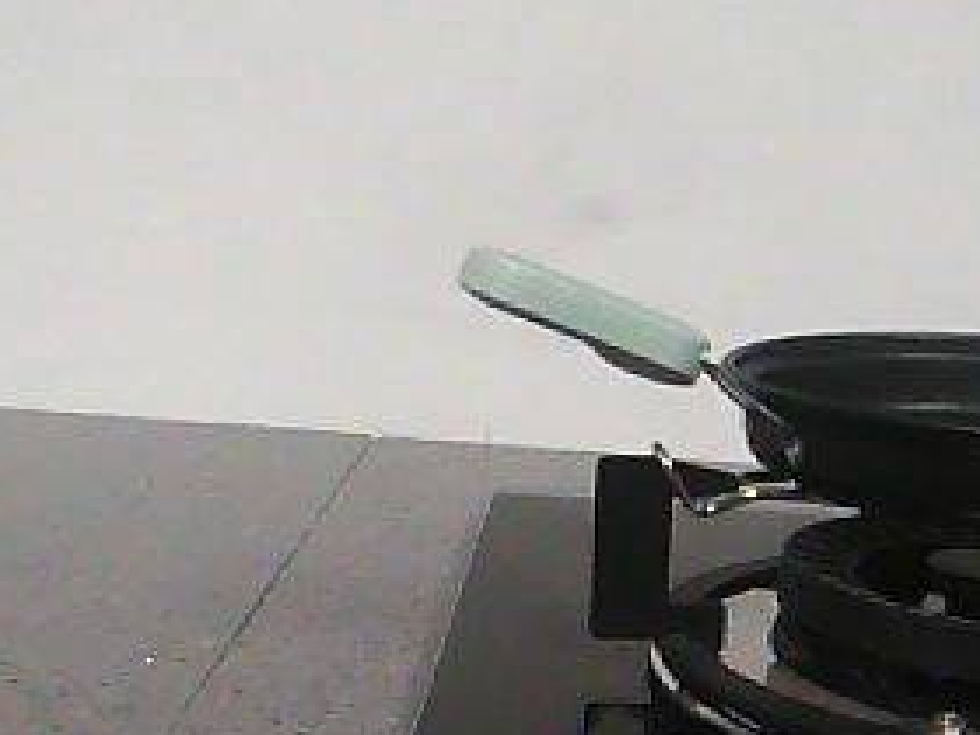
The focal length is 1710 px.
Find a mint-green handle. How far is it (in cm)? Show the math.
Position in the image: (628, 330)
Edge pixels: (467, 263), (701, 367)
Span in the image = sqrt((701 - 467)^2 + (367 - 263)^2) = 256 px
True span: about 5.7 cm
Depth = focal length * true span / span in the image = 1710 * 5.7 / 256 = 38.1 cm
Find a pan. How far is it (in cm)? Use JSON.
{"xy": [946, 432], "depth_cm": 38.4}
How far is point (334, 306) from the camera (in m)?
0.742
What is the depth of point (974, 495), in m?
0.384
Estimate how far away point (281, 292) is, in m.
0.740
